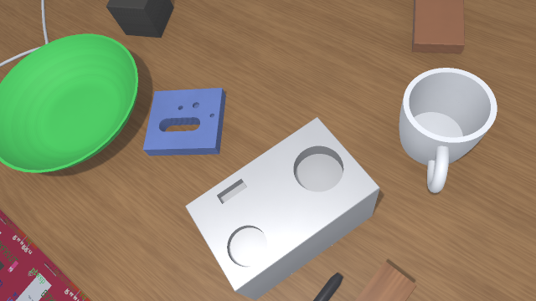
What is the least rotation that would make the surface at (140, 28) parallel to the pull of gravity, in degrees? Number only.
0

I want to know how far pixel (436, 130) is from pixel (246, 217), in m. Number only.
0.216

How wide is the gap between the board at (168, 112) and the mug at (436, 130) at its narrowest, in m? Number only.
0.183

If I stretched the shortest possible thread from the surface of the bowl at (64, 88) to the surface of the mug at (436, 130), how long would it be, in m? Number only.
0.272

